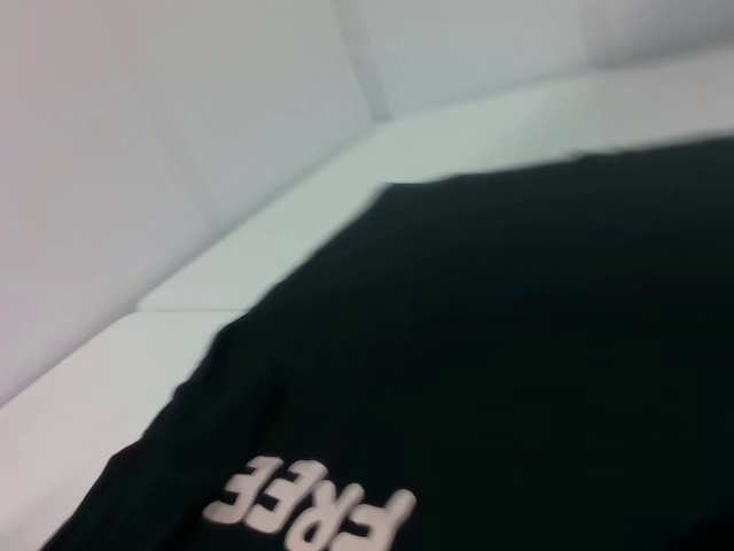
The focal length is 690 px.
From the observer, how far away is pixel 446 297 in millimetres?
565

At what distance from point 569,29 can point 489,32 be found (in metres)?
0.12

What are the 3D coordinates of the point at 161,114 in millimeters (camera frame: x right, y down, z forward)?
(-286, -219, 940)

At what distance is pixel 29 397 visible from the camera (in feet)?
2.56

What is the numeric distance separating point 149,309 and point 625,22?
717 millimetres

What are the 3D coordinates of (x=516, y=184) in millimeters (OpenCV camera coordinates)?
(148, -96, 721)

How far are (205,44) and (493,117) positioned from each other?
41.8 centimetres

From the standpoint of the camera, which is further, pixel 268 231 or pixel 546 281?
pixel 268 231

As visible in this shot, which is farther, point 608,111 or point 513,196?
point 608,111

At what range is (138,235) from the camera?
0.92 m

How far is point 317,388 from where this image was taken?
525mm

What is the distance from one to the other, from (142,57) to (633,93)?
24.41 inches

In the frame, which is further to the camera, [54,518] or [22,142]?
[22,142]

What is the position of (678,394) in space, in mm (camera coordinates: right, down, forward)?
(158, 61, 365)

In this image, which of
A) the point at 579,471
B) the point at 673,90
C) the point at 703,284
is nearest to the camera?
the point at 579,471

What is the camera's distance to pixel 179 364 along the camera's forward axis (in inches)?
26.85

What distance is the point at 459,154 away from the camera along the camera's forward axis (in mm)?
900

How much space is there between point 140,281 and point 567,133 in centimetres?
57.3

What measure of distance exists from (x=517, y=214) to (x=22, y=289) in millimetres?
578

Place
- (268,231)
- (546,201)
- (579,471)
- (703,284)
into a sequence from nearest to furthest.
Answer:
(579,471), (703,284), (546,201), (268,231)

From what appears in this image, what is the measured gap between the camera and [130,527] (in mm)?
471

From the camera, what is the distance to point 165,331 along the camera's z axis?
77.8cm

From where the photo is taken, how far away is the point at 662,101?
30.33 inches
